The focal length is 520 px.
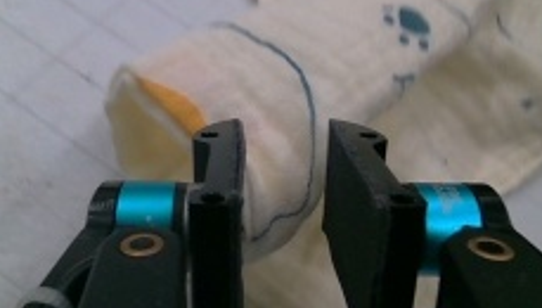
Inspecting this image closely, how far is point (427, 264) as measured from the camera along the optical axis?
78 mm

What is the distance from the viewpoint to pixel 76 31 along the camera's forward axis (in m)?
0.17

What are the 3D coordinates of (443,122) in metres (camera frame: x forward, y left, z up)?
(0.183, -0.060, 0.011)

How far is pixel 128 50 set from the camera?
0.17 meters

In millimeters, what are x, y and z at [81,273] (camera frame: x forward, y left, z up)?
(70, 26, -17)

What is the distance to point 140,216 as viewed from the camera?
7.8cm

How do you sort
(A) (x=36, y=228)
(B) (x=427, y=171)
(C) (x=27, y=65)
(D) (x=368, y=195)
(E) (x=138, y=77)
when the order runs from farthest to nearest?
(B) (x=427, y=171)
(C) (x=27, y=65)
(A) (x=36, y=228)
(E) (x=138, y=77)
(D) (x=368, y=195)

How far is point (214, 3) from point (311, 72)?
0.292 ft

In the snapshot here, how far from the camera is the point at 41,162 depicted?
5.60 inches

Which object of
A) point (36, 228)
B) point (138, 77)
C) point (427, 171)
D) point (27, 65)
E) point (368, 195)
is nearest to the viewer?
point (368, 195)

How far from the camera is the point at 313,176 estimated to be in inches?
4.35

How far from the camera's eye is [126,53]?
0.553ft

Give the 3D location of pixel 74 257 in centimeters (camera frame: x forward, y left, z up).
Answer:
(7.3, 2.8, -1.5)

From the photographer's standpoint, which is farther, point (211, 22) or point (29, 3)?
point (211, 22)

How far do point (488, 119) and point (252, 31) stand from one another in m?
0.10

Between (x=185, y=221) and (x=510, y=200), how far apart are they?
148 mm

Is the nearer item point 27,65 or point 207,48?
point 207,48

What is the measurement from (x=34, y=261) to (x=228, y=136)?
7.2cm

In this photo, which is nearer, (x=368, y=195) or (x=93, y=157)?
(x=368, y=195)

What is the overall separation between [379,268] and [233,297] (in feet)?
0.07

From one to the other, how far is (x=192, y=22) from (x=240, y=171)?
0.374 ft

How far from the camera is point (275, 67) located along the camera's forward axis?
0.11m

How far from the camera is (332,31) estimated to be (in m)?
0.13
